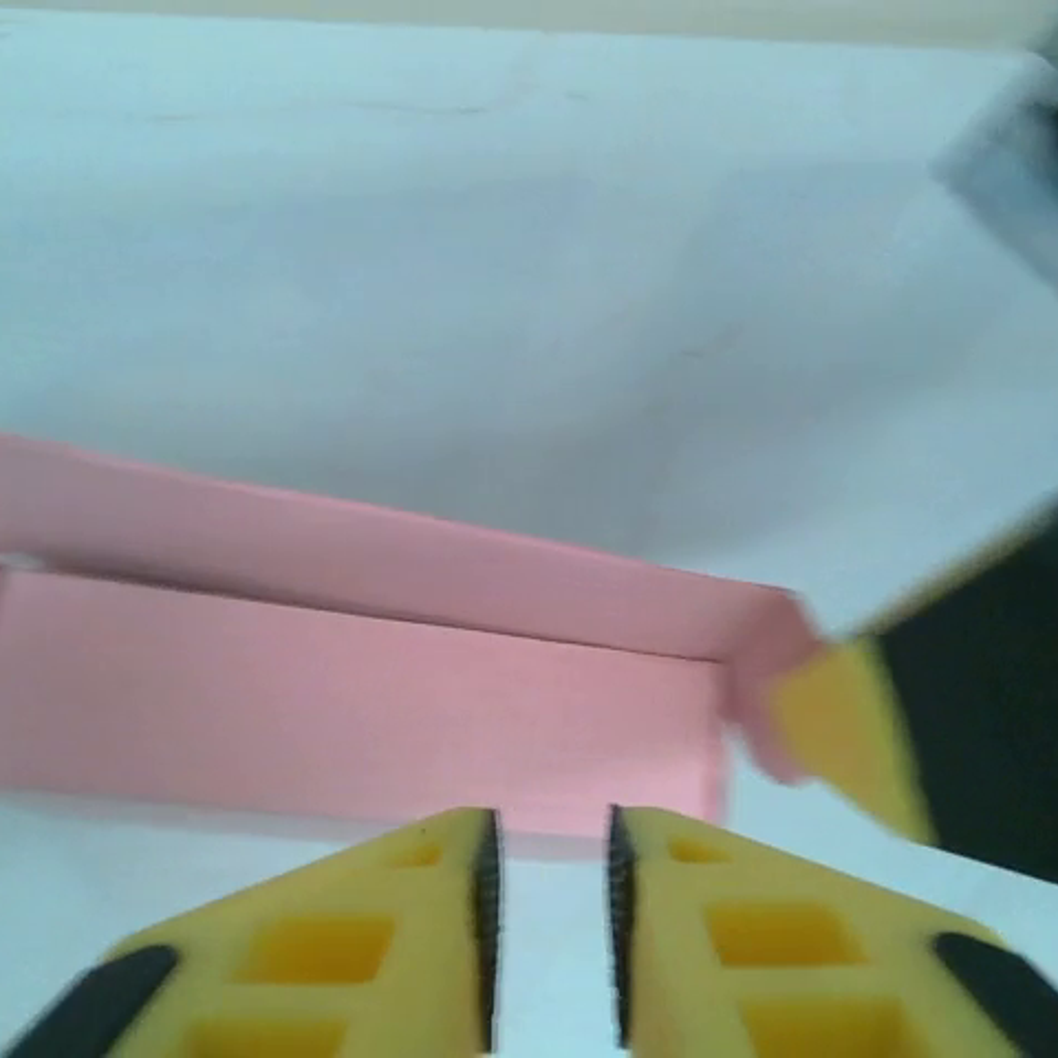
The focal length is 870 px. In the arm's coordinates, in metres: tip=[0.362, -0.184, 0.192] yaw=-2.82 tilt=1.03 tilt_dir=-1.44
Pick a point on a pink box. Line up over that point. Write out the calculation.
Pink box: at (223, 644)
Spot straight below the gripper: (363, 978)
Error right in the picture ≈ -0.045 m
Error up in the picture ≈ 0.050 m
Picture right, in the arm's axes = (cos(yaw), sin(yaw)) = (cos(-2.82), sin(-2.82)) = (-0.949, -0.316)
Picture up, in the arm's axes = (-sin(yaw), cos(yaw)) = (0.316, -0.949)
Move = error right × picture right + error up × picture up = -0.045 × (-0.949, -0.316) + 0.050 × (0.316, -0.949) = (0.059, -0.033) m
Target = tip + move = (0.362, -0.184) + (0.059, -0.033) = (0.421, -0.217) m
Distance to move = √(0.059² + (-0.033)²) = 0.068 m
Already lined up (within 0.02 m)? 0.068 ≥ 0.02, so no
